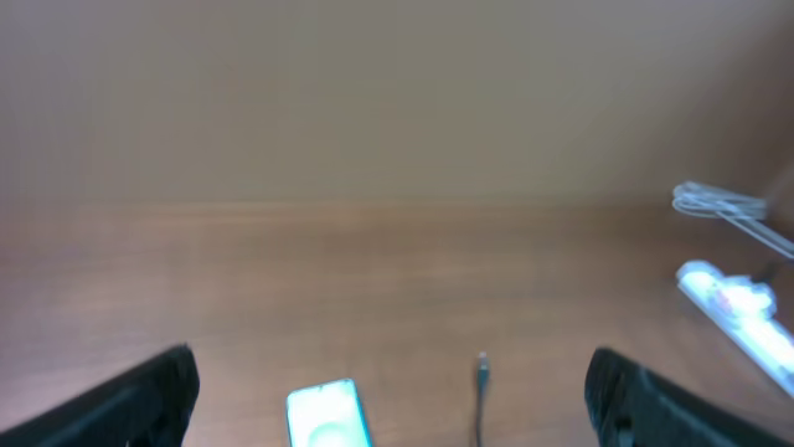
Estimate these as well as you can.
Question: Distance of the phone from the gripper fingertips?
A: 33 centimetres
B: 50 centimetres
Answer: A

